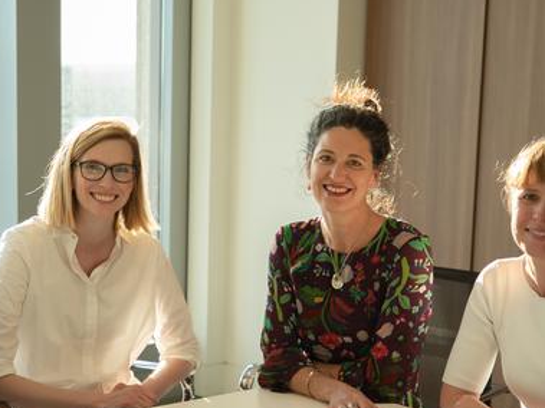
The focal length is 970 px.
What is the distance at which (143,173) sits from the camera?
2668mm

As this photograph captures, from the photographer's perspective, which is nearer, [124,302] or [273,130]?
[124,302]

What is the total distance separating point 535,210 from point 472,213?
1627 mm

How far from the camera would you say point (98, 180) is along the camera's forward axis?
2.52 meters

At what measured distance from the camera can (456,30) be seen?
385cm

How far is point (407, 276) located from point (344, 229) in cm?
21

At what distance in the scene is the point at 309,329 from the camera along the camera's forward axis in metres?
2.49

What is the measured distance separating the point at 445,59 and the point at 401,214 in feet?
2.16

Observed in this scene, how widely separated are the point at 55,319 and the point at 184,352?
37 centimetres

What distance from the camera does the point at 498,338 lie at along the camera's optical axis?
229 centimetres

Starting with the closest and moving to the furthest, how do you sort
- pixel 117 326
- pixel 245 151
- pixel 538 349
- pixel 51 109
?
pixel 538 349, pixel 117 326, pixel 51 109, pixel 245 151

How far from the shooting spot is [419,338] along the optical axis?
2.43 metres

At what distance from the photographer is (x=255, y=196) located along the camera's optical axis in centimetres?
448

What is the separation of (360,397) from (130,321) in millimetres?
792

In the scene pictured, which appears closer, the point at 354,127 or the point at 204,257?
the point at 354,127

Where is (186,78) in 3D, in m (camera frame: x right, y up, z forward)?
(-0.40, 0.59, 4.51)

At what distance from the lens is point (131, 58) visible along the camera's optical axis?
4376mm

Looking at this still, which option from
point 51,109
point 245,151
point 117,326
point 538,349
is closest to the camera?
point 538,349

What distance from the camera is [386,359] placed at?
2390 mm

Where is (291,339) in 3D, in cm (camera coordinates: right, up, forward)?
(5, -35, 249)

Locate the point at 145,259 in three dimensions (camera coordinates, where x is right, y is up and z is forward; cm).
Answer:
(-35, -15, 269)

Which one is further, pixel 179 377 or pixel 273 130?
pixel 273 130

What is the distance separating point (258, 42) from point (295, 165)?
0.59 meters
